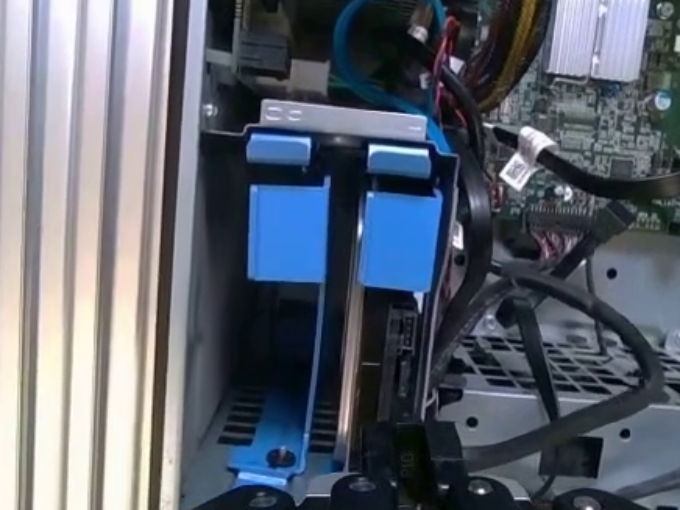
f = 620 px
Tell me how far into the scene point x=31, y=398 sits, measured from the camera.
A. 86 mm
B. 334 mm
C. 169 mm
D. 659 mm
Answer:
B
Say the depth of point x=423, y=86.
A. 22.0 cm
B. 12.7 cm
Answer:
A
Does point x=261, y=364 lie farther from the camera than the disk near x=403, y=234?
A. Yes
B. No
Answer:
A
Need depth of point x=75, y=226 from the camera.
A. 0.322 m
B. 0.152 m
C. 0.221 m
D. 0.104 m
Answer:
A
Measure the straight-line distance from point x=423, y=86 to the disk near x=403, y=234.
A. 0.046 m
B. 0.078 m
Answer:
B
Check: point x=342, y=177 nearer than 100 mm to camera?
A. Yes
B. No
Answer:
B
